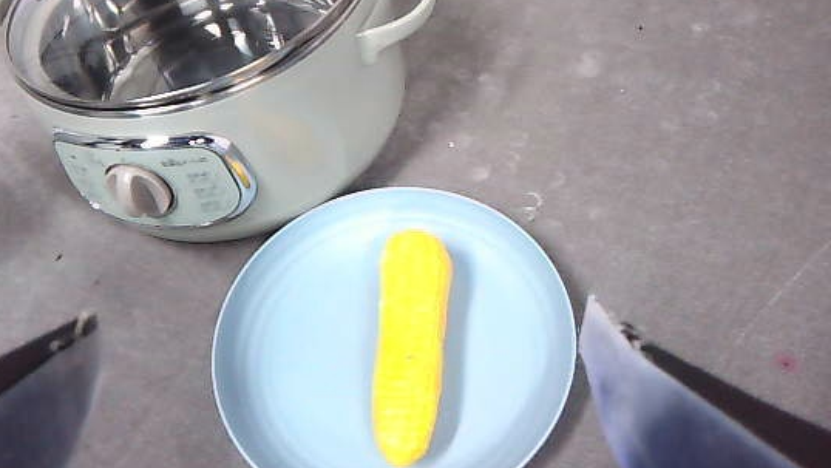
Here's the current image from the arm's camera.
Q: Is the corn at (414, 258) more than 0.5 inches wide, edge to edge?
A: yes
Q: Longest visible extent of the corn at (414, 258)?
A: approximately 12.8 centimeters
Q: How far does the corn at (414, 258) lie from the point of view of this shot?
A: approximately 39.1 centimeters
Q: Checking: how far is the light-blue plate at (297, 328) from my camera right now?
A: approximately 41.5 centimeters
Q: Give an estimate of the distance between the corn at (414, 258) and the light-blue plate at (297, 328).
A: approximately 8.4 centimeters
